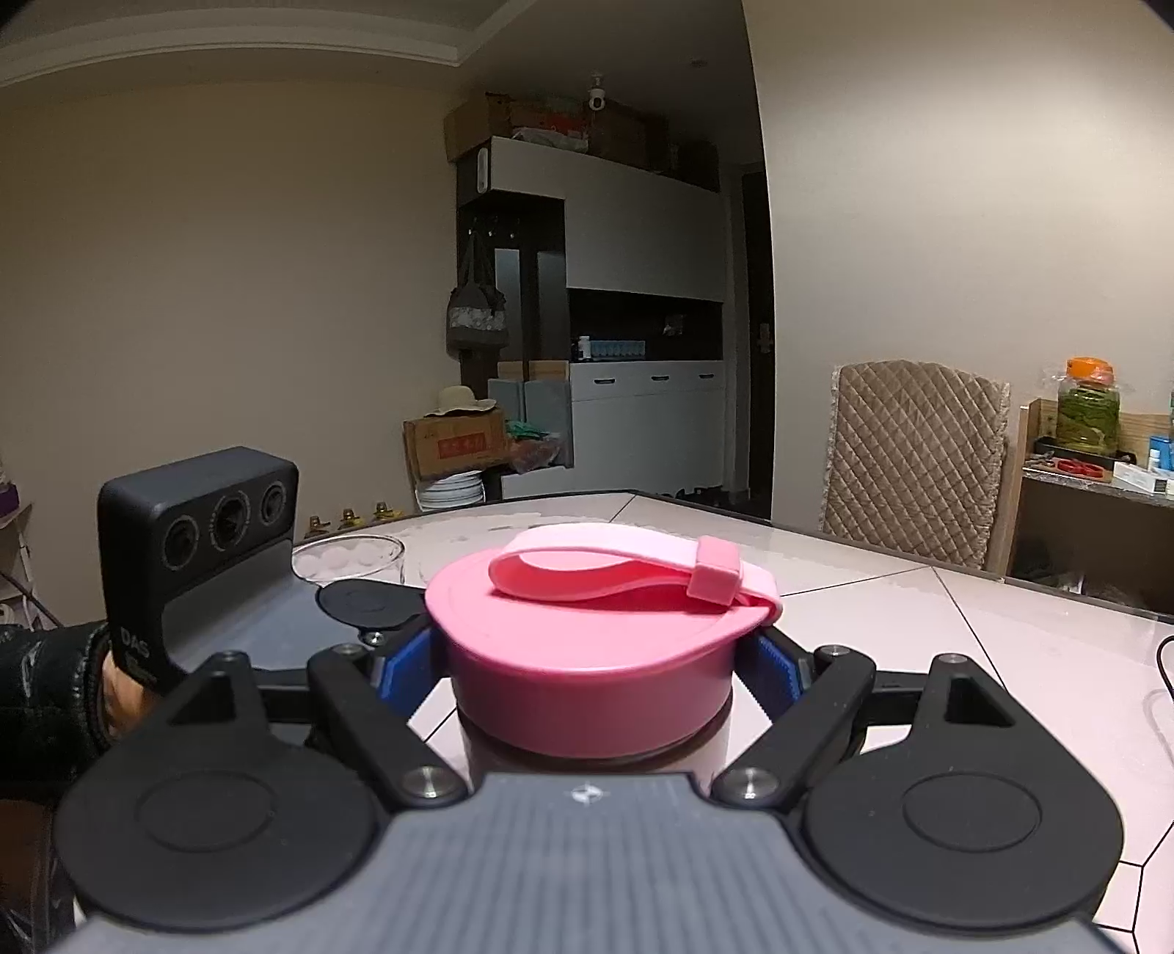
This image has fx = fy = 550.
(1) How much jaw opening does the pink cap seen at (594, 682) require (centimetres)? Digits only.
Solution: 6.4
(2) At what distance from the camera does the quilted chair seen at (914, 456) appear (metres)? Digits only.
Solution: 1.026
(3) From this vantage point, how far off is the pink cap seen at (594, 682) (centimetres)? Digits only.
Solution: 10.3
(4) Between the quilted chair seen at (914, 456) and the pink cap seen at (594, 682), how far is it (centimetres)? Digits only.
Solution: 116.3
